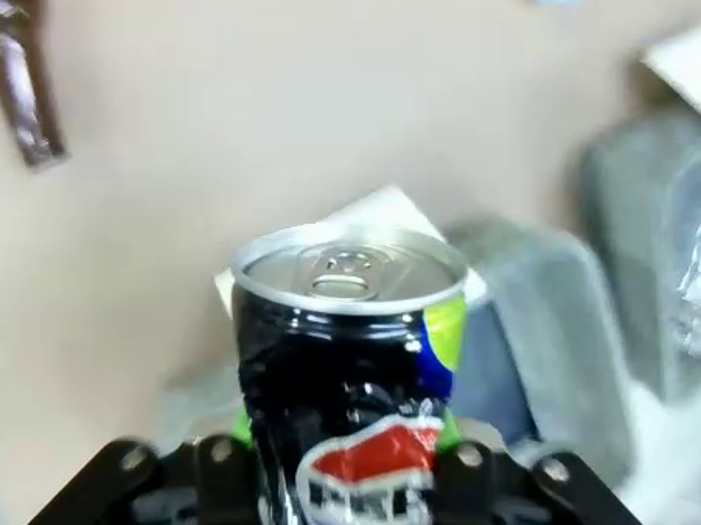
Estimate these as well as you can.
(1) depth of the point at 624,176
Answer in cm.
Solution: 37.7 centimetres.
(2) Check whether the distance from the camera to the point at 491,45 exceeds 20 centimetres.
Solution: Yes.
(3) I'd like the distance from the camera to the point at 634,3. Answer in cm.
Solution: 42.1 centimetres.
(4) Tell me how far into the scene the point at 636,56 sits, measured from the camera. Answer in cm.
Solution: 43.1 centimetres.
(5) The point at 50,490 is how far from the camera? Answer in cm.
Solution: 32.1 centimetres.
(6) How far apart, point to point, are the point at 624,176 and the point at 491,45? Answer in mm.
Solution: 135 millimetres.
